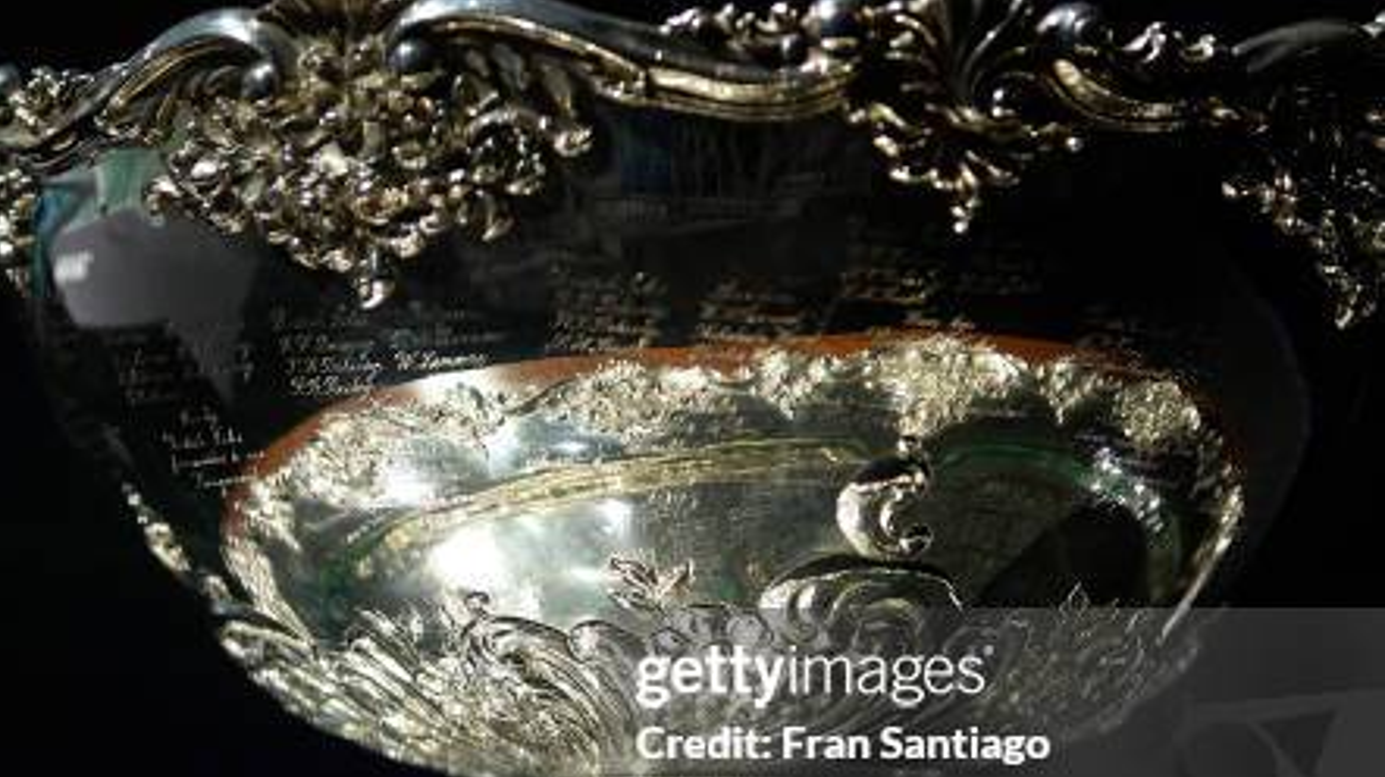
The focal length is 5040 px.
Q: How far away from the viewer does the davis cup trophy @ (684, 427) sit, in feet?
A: Approximately 5.0 feet
